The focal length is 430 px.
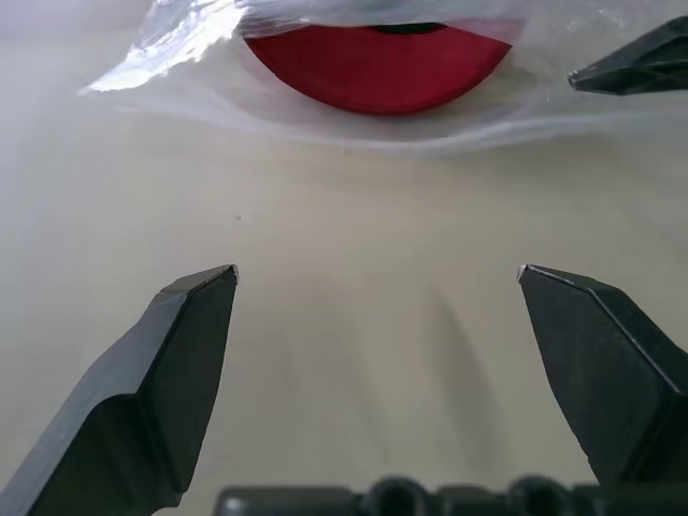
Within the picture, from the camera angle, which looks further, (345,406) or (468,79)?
(468,79)

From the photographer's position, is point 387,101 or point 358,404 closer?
point 358,404

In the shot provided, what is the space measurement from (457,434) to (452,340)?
32 mm

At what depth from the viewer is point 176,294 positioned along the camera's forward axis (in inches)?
3.00

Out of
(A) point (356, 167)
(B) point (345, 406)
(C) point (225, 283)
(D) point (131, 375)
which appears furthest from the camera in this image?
(A) point (356, 167)

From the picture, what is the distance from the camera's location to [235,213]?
0.558 feet

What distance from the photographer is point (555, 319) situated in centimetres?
8.8

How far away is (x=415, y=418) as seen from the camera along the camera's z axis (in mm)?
134

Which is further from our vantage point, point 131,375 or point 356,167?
point 356,167

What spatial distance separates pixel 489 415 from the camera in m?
0.136

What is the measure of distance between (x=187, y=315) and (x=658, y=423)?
7.5 cm

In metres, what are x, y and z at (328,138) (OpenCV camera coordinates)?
(-0.007, -0.058, 0.200)

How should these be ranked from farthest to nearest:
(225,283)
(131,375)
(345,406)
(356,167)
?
(356,167) > (345,406) > (225,283) > (131,375)

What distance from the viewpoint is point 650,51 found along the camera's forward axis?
0.539 ft

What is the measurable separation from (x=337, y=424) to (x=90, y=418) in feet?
0.275

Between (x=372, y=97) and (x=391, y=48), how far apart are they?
0.033 m

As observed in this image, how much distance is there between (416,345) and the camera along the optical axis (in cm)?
14.8

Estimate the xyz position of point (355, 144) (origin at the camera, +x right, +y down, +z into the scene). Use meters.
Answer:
(0.005, -0.054, 0.200)

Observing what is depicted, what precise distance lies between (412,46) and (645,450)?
20.5cm

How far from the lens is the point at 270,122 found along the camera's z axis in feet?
0.656

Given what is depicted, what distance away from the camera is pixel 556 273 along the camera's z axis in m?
0.091

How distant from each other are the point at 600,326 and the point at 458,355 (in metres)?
0.077

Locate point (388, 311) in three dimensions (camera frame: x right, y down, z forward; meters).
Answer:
(0.016, 0.018, 0.153)
